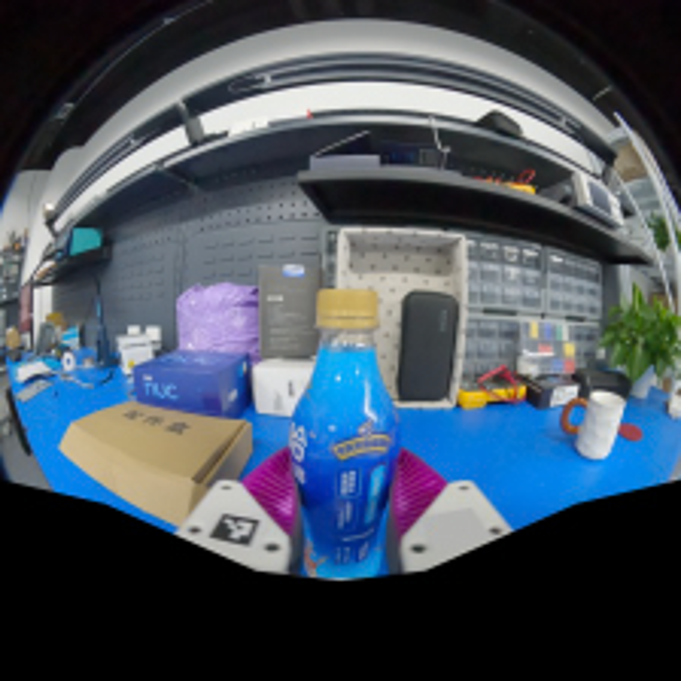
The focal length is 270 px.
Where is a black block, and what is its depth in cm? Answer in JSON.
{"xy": [427, 348], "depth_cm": 48.8}
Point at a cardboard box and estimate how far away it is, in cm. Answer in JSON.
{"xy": [153, 454], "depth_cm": 19.4}
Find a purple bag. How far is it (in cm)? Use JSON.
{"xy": [220, 317], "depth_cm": 53.7}
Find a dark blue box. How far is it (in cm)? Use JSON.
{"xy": [193, 384], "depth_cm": 36.4}
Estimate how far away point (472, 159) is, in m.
0.590
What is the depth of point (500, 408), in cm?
46.7
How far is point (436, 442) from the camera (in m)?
0.371
